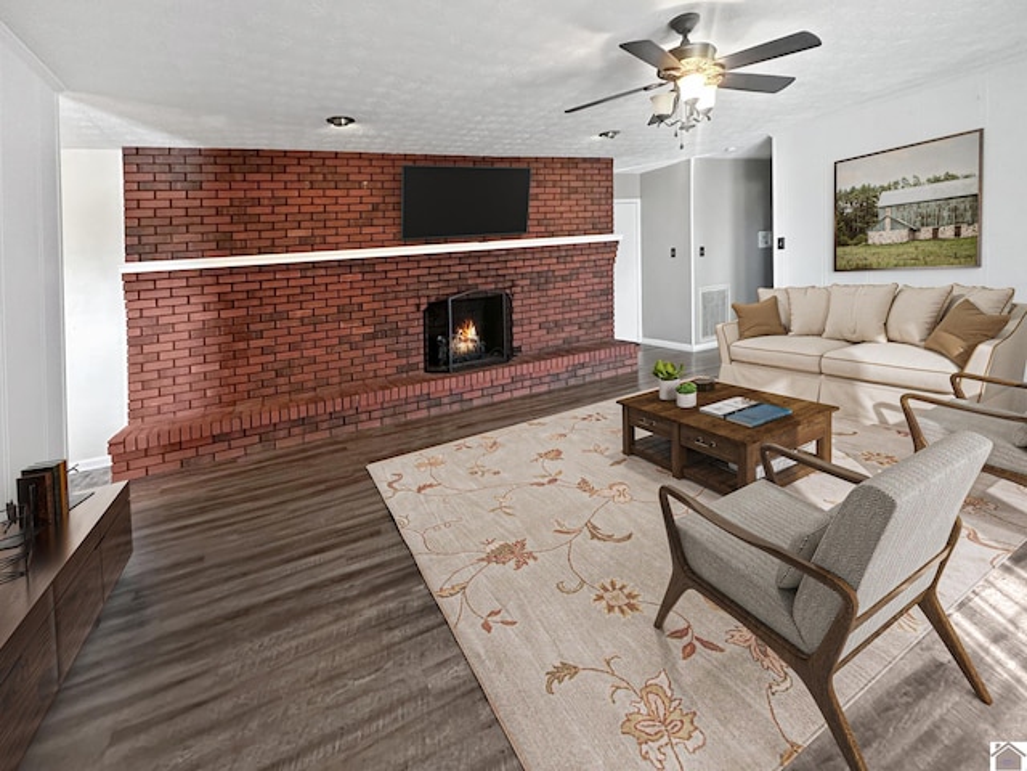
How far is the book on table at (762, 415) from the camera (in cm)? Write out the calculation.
Edges: (725, 418), (791, 412)
Real size ~ 37.7 cm
Apparent size = sqrt((791 - 725)**2 + (418 - 412)**2) = 66 px
Focal length ~ 550 px
Distance from the camera = focal length * real size / apparent size = 550 * 37.7 / 66 = 314.2 cm
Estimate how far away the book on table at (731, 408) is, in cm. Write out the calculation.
Edges: (699, 411), (757, 402)
Real size ~ 35.3 cm
Apparent size = sqrt((757 - 699)**2 + (411 - 402)**2) = 59 px
Distance from the camera = focal length * real size / apparent size = 550 * 35.3 / 59 = 329.1 cm
